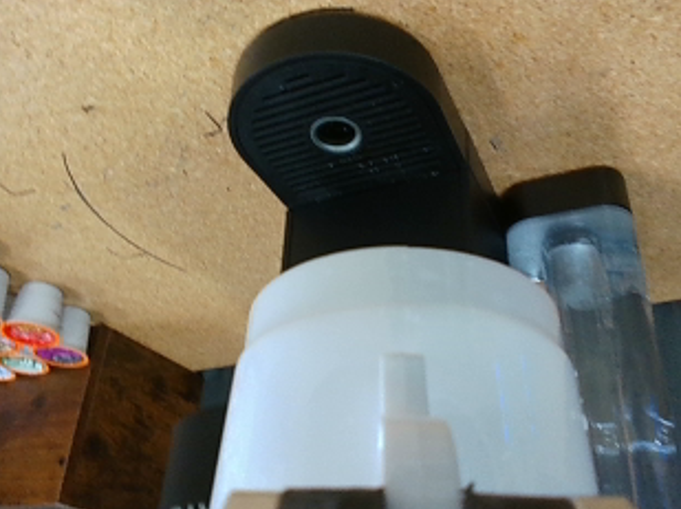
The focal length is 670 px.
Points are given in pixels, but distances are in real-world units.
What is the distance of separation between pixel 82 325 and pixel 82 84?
0.31m

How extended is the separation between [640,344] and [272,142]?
239 mm

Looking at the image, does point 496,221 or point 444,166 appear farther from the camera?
point 496,221

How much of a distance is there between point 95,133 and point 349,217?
16.8cm

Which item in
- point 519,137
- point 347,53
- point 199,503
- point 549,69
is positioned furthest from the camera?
point 519,137

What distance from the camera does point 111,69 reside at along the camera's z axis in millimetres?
378

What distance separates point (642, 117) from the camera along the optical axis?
386mm

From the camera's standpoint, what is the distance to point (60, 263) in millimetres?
573

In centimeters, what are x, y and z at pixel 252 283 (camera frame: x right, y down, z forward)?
(-7.6, 2.5, 58.5)

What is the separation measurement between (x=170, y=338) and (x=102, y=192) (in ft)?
0.83

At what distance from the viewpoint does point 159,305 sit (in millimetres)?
631

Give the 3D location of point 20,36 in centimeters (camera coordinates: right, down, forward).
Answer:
(-16.9, -11.5, 36.0)

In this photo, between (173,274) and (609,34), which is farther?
(173,274)

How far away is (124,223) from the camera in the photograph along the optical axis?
51.3cm

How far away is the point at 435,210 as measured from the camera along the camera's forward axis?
0.38 meters

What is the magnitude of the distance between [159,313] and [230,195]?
22.2cm

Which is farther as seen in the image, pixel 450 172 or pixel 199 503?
pixel 450 172

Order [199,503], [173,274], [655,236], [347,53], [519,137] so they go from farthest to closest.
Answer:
[173,274] > [655,236] > [519,137] > [347,53] > [199,503]

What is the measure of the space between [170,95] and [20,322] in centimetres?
29.3

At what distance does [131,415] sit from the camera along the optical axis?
682 mm

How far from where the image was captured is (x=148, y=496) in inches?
26.81

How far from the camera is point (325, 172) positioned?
0.40 meters

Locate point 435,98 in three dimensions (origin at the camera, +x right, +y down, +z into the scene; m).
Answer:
(0.048, -0.079, 0.340)
